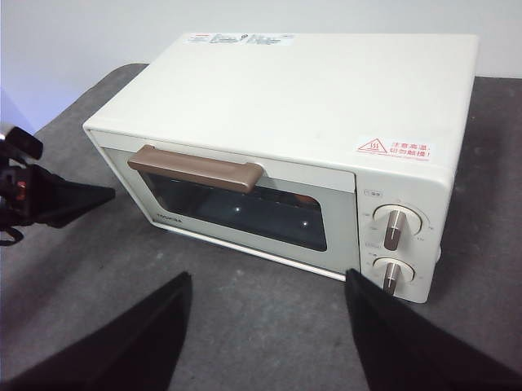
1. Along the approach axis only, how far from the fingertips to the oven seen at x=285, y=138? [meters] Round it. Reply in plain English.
To be level with the oven seen at x=285, y=138, the gripper must still advance 0.20 m.
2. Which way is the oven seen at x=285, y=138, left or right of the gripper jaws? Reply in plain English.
To center on the oven seen at x=285, y=138, the arm must translate right.
